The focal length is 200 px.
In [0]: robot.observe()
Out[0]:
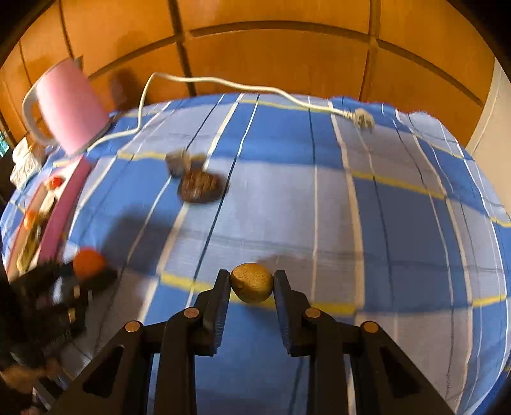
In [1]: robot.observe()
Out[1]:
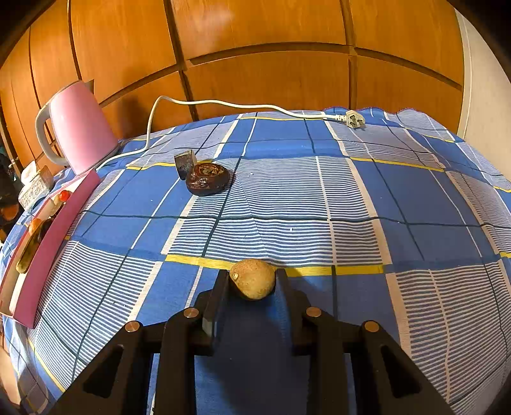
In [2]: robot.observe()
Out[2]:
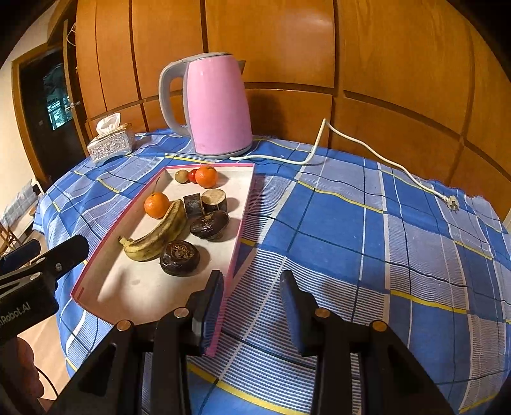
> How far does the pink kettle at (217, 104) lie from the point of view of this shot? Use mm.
337 millimeters.
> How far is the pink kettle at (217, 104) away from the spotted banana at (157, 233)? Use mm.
280 millimeters.
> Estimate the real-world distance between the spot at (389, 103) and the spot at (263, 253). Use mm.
469 millimeters.
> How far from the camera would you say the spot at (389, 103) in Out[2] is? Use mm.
322 millimeters.
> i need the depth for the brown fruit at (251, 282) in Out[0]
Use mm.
108 millimeters.
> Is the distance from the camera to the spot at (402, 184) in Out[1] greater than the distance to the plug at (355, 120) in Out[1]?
No.
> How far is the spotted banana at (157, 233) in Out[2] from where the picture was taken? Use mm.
219 millimeters.
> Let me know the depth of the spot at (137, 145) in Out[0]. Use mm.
270 millimeters.
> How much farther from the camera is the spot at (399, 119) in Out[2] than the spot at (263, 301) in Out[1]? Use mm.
222 millimeters.
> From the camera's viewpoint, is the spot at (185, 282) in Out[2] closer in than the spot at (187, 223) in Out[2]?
Yes.
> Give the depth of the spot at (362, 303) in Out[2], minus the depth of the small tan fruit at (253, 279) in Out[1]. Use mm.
70 millimeters.
